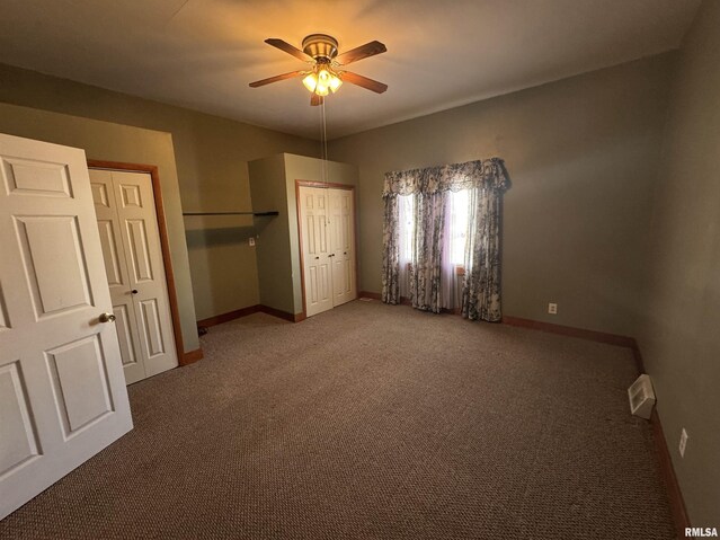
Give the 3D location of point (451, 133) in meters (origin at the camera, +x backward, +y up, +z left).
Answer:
(-4.00, 1.86, -1.24)

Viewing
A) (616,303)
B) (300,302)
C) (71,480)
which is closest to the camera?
(71,480)

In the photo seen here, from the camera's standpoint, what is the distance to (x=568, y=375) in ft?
8.61

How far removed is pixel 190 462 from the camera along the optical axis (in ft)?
5.96

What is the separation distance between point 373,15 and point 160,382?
3.51m

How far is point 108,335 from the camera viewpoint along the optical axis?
1.99m

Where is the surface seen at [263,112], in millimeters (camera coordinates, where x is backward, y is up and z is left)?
(-3901, 2097, 1287)

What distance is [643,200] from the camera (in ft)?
9.53

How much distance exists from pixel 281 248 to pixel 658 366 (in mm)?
4027

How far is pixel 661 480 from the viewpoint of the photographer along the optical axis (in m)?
1.60

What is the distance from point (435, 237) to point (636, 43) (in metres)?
2.62

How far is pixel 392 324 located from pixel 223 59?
3.40 meters

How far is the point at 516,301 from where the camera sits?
3773mm

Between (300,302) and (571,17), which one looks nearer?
(571,17)

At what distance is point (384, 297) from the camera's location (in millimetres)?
4934

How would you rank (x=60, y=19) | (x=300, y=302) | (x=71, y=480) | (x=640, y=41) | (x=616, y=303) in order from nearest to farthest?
(x=71, y=480) → (x=60, y=19) → (x=640, y=41) → (x=616, y=303) → (x=300, y=302)

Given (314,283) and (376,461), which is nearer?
(376,461)

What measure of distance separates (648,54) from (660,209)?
1467 millimetres

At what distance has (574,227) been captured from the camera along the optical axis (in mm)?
3272

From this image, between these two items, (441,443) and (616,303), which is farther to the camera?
(616,303)

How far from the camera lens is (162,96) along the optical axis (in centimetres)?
334

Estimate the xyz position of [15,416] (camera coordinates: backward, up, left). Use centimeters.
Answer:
(-155, -77, 181)

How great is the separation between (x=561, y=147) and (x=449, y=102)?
1.45 metres
